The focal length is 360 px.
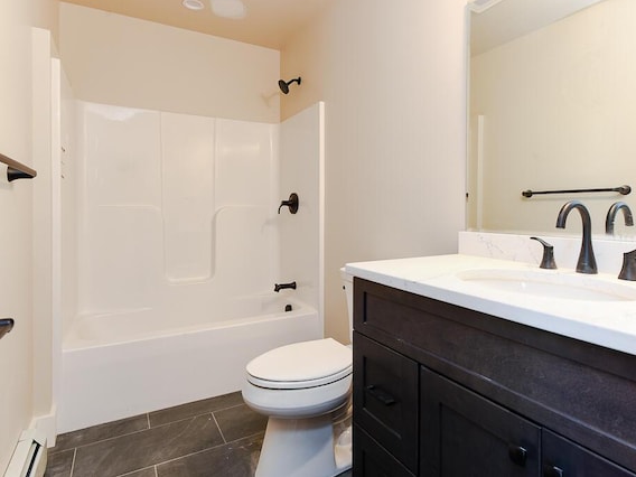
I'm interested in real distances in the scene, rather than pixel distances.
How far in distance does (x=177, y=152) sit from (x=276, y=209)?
877 millimetres

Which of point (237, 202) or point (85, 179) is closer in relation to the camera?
point (85, 179)

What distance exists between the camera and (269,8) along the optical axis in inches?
94.4

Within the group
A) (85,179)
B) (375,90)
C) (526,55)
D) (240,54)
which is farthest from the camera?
(240,54)

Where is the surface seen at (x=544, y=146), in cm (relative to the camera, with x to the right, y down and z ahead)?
(75, -31, 120)

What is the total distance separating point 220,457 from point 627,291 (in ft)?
5.40

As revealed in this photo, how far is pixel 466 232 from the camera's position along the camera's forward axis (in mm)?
1400

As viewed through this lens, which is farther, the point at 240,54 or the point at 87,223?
the point at 240,54

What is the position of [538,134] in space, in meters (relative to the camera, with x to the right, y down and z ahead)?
(0.74, -0.35, 1.22)

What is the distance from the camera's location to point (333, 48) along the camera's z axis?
226 centimetres

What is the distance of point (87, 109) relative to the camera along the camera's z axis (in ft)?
8.07

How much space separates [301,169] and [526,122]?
1.65 m

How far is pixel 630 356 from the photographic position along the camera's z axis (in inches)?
20.1

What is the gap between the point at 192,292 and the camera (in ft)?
9.18

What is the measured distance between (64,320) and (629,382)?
238 cm

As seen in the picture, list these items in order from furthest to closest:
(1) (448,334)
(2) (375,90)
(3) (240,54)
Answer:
(3) (240,54)
(2) (375,90)
(1) (448,334)

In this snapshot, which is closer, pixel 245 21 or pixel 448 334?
pixel 448 334

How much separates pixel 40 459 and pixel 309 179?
1996mm

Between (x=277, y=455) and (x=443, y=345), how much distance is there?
99cm

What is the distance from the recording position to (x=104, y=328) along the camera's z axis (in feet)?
8.10

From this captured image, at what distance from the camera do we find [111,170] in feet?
8.35

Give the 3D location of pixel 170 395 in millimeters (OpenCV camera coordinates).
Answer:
(-824, 882, 2056)

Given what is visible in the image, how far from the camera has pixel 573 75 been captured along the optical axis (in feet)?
3.65
